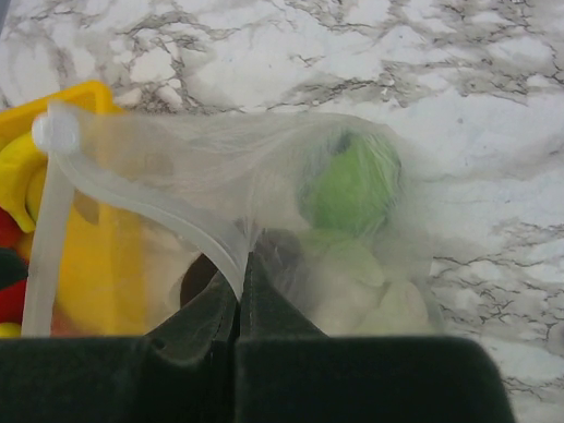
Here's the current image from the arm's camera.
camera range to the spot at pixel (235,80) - 0.42m
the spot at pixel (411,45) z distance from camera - 0.36m
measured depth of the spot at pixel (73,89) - 0.41m
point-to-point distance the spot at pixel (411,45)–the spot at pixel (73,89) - 0.32m
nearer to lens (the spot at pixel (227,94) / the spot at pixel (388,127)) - The spot at pixel (388,127)
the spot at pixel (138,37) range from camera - 0.47m
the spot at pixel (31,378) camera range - 0.03m
